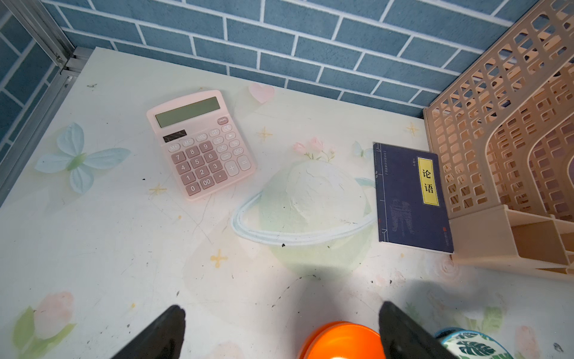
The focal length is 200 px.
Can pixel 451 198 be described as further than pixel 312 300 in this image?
Yes

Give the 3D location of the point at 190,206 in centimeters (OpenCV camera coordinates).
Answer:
(-13.4, 2.0, 29.9)

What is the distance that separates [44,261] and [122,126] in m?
0.197

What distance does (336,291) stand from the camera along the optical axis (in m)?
0.296

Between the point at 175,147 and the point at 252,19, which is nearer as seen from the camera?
the point at 175,147

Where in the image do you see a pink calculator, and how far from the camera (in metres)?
[202,143], 0.312 metres

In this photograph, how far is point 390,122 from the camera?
43.6cm

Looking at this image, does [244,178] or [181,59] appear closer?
[244,178]

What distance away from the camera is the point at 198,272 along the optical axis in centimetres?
27.2

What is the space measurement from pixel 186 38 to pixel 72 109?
0.702ft

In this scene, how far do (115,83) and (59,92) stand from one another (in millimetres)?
101

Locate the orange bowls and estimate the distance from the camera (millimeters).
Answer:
(341, 341), 243 millimeters

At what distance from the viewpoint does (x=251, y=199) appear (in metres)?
0.319

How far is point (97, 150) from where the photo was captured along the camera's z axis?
30.3 centimetres

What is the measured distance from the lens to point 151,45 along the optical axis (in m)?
0.377

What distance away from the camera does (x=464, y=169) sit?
34.6 cm

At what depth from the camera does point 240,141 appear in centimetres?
33.3

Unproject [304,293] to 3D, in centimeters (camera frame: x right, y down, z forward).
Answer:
(3.4, 13.6, 28.8)

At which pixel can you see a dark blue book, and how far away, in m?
[410, 196], 0.368 m

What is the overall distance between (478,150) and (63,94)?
70.2cm
